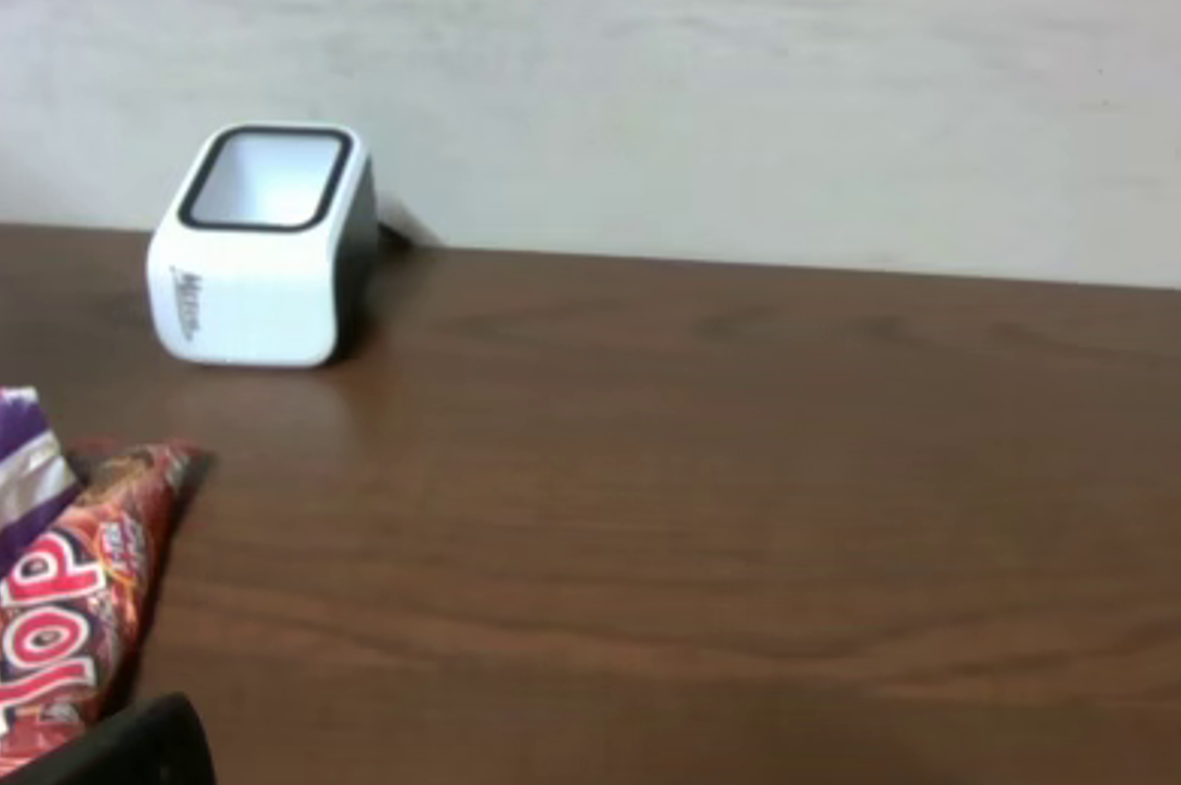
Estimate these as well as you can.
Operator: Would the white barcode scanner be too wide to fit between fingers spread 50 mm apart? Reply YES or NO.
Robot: YES
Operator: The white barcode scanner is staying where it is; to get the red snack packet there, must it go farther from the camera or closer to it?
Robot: farther
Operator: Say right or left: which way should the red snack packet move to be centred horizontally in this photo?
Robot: right
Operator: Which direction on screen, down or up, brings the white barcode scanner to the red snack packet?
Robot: down
